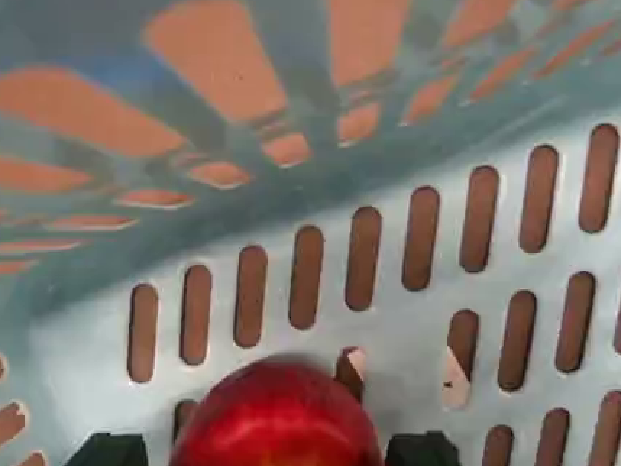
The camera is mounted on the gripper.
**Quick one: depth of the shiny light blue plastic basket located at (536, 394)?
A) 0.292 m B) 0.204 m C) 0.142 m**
B

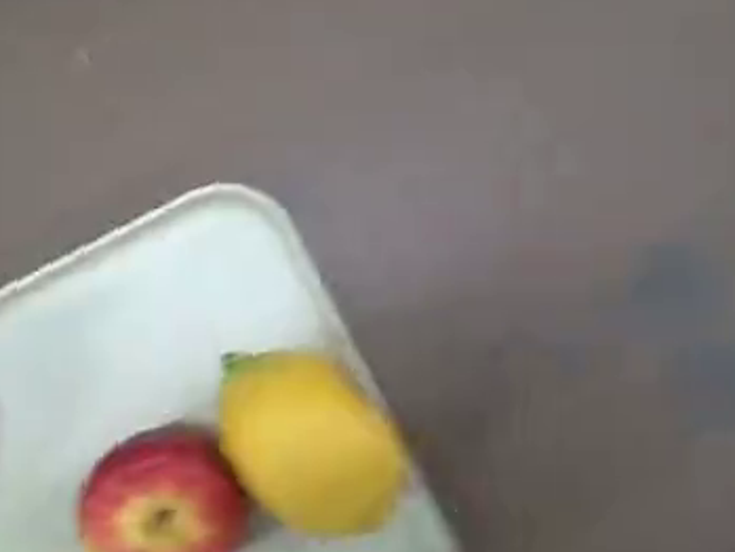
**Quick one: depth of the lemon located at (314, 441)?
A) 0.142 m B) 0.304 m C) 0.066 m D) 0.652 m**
B

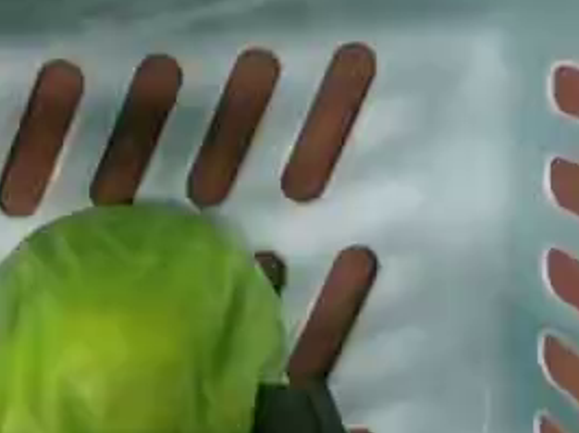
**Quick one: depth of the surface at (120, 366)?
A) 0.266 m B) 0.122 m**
B

